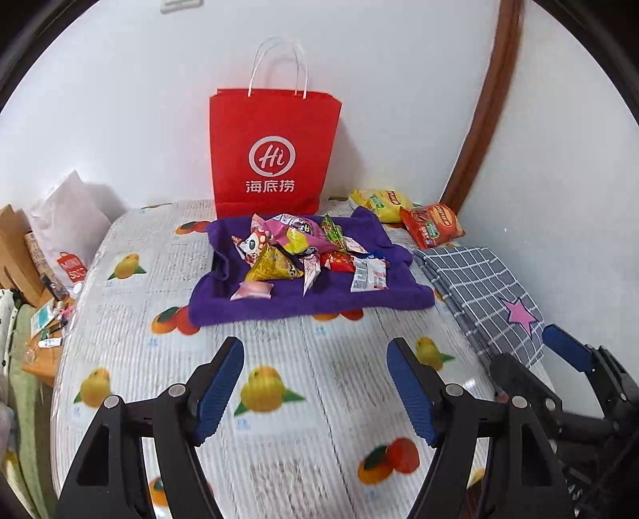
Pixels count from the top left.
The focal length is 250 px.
- distance to the yellow chip bag at pixel x=377, y=203 minus distance to the red paper bag at pixel x=272, y=154 (meters): 0.150
- more remote of the spot at x=347, y=294 and the orange chip bag at pixel x=433, y=223: orange chip bag at pixel x=433, y=223
- the purple towel at pixel x=310, y=296 distance from viewpoint (meters): 0.342
- closer one (the pink star at pixel x=520, y=315, the fruit-print cover at pixel x=280, y=399): fruit-print cover
- the spot at x=351, y=174 distance to camera (meters): 0.608
